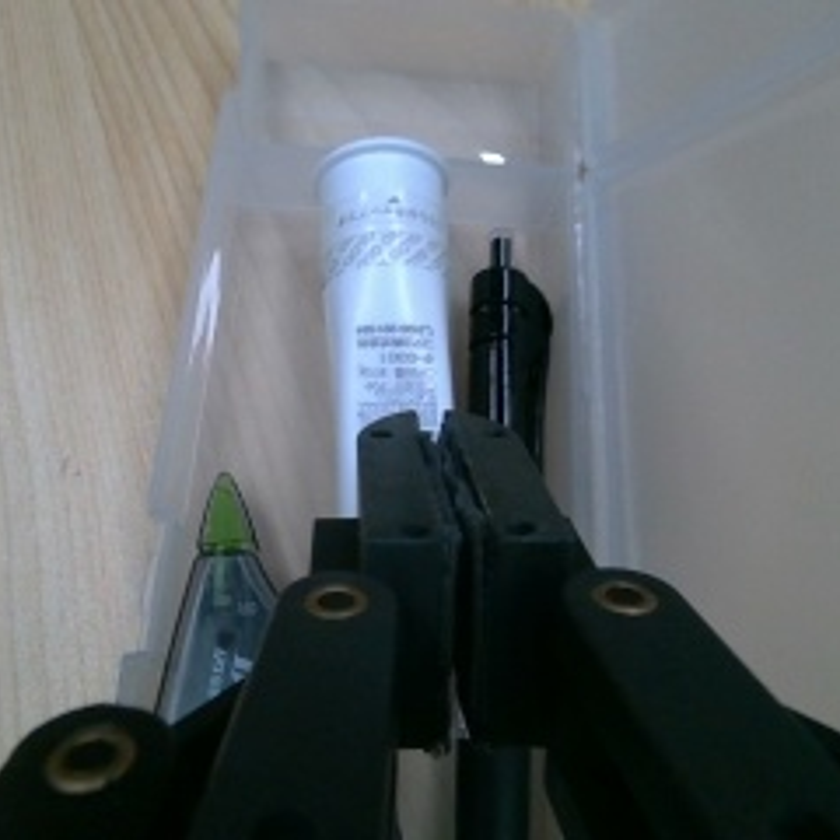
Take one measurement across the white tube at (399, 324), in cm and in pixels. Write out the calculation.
True size ≈ 1.8 cm
Endpoints: (326, 328), (445, 322)
Size in pixels = √((445 - 326)² + (328 - 322)²) = 119 px
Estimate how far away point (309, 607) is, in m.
0.07
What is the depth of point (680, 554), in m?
0.14
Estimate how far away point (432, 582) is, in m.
0.08
